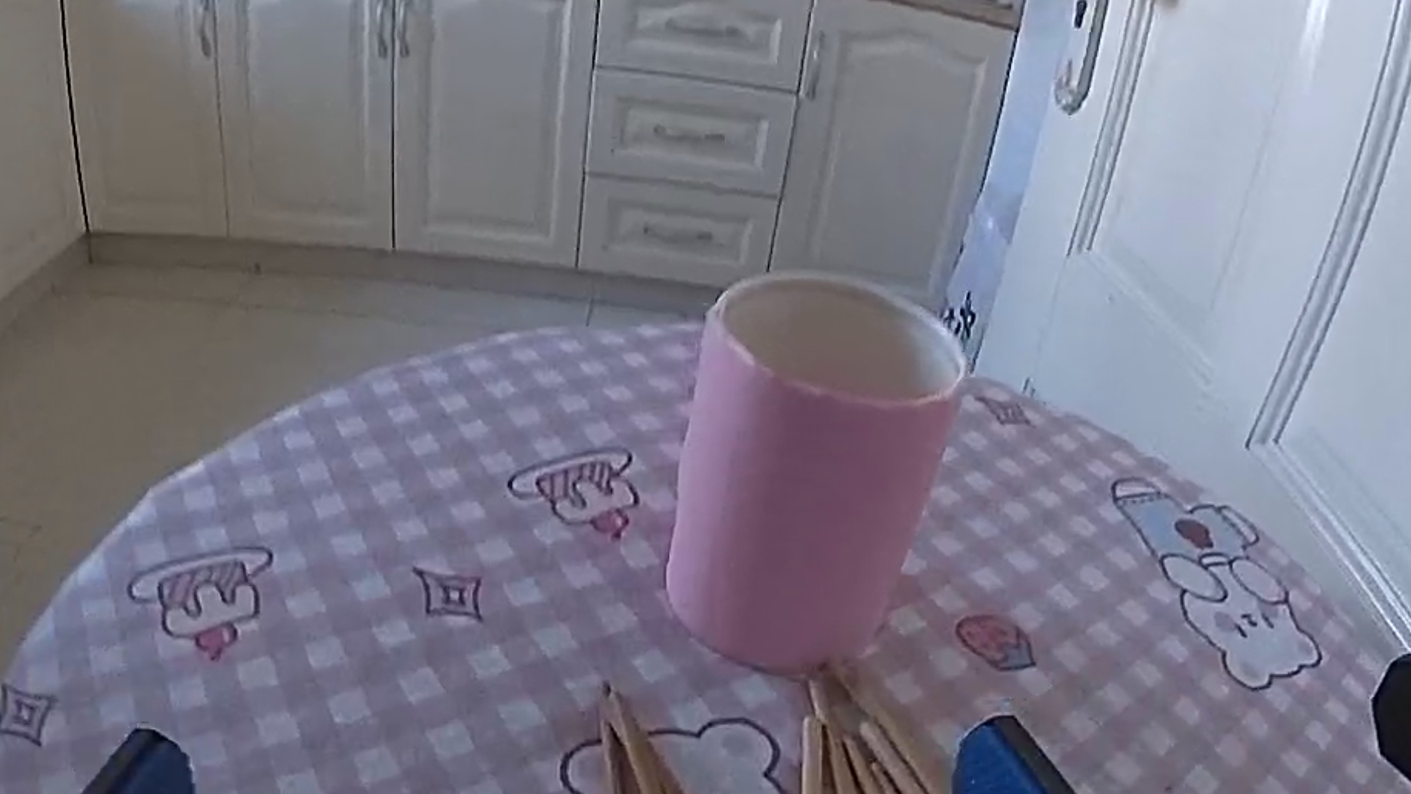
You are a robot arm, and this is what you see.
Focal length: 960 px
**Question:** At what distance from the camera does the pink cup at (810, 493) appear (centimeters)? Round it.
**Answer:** 26 cm

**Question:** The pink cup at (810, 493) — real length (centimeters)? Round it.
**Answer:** 13 cm

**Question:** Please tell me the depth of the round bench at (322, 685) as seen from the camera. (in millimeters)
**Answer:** 288 mm

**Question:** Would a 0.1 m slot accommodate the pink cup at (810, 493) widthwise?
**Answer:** yes

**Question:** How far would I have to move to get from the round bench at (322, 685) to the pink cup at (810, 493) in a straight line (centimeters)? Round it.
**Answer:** 16 cm

